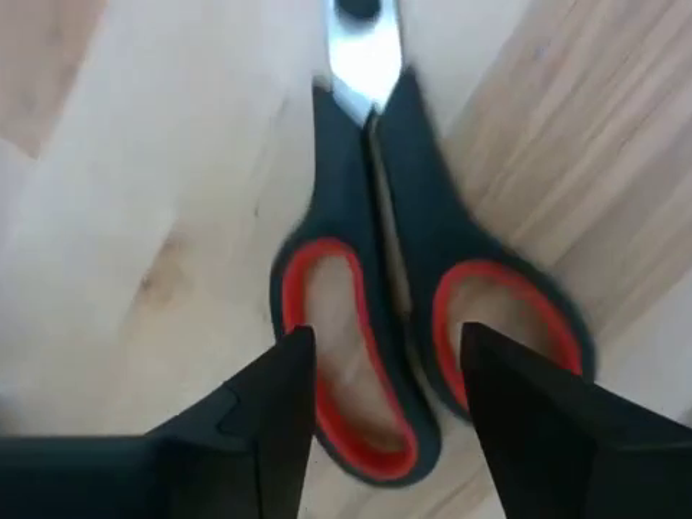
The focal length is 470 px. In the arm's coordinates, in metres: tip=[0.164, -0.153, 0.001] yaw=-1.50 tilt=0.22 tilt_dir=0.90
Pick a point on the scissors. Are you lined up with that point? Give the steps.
Scissors: at (375, 289)
Going straight down, the gripper lands at: (391, 330)
Error right in the picture ≈ -0.004 m
Error up in the picture ≈ 0.010 m
Picture right, in the arm's axes = (cos(yaw), sin(yaw)) = (cos(-1.50), sin(-1.50)) = (0.071, -0.997)
Picture up, in the arm's axes = (-sin(yaw), cos(yaw)) = (0.997, 0.071)
Move = error right × picture right + error up × picture up = -0.004 × (0.071, -0.997) + 0.010 × (0.997, 0.071) = (0.010, 0.005) m
Target = tip + move = (0.164, -0.153) + (0.010, 0.005) = (0.174, -0.148) m
Length of the move = √(0.010² + 0.005²) = 0.011 m
Lined up (within 0.02 m)? 0.011 < 0.02, so yes
